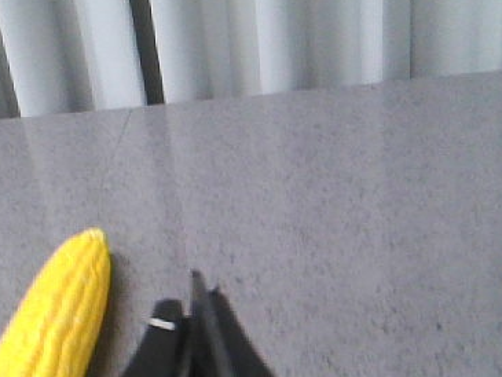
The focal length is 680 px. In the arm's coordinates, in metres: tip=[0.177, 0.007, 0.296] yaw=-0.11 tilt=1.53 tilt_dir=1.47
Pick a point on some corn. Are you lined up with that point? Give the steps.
Corn: pixel (47, 339)
Where the gripper would land if lowered straight down: below the image
Offset right in the image ≈ -0.096 m
Offset up in the image ≈ 0.188 m
Image right, in the arm's axes = (cos(yaw), sin(yaw)) = (cos(-0.11), sin(-0.11)) = (0.994, -0.110)
Image up, in the arm's axes = (-sin(yaw), cos(yaw)) = (0.110, 0.994)
Move = offset right × image right + offset up × image up = -0.096 × (0.994, -0.110) + 0.188 × (0.110, 0.994) = (-0.075, 0.197) m
Target = tip + move = (0.177, 0.007) + (-0.075, 0.197) = (0.102, 0.204) m
Distance to move = √((-0.075)² + 0.197²) = 0.211 m
Lined up (within 0.02 m)? 0.211 ≥ 0.02, so no
